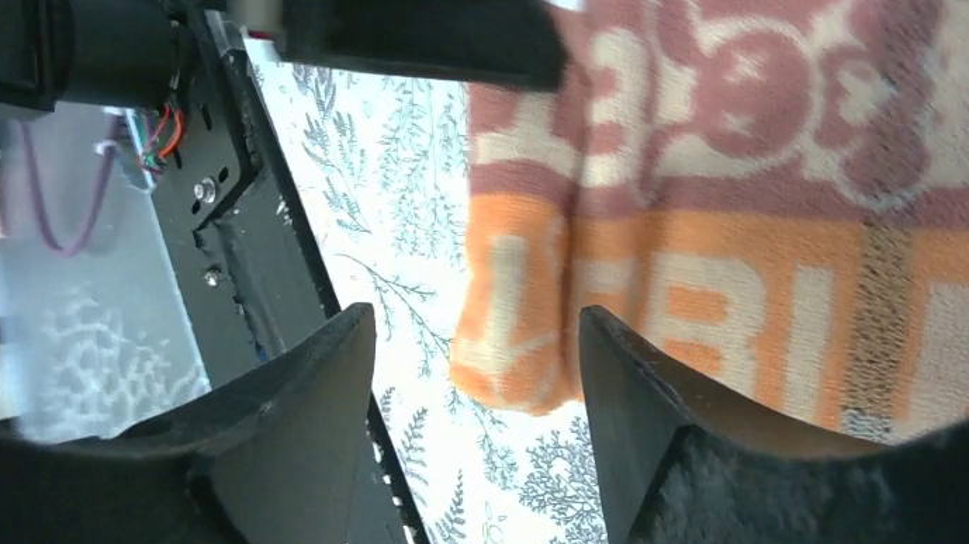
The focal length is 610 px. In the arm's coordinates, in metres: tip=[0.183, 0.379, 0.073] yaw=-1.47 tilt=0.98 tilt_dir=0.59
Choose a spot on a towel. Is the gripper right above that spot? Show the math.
Towel: pixel (778, 183)
Spot straight below the gripper: (539, 299)
Gap right in the image ≈ 0.059 m
Gap up in the image ≈ 0.032 m
Image right, in the arm's axes = (cos(yaw), sin(yaw)) = (cos(-1.47), sin(-1.47)) = (0.101, -0.995)
Image up, in the arm's axes = (-sin(yaw), cos(yaw)) = (0.995, 0.101)
Move = gap right × image right + gap up × image up = 0.059 × (0.101, -0.995) + 0.032 × (0.995, 0.101) = (0.038, -0.055) m
Target = tip + move = (0.183, 0.379) + (0.038, -0.055) = (0.221, 0.324) m
Length of the move = √(0.038² + (-0.055)²) = 0.067 m
Lined up (within 0.02 m)? 0.067 ≥ 0.02, so no
